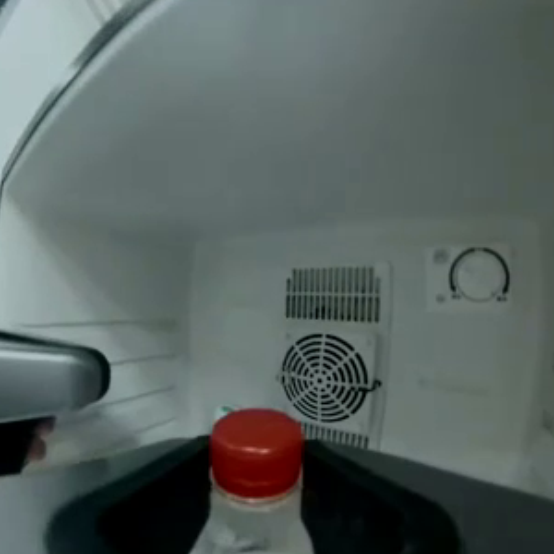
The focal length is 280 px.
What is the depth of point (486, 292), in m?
0.175
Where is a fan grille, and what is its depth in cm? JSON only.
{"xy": [327, 385], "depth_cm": 23.4}
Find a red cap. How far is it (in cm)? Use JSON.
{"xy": [242, 457], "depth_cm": 8.0}
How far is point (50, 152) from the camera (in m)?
0.121
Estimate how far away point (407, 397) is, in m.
0.204
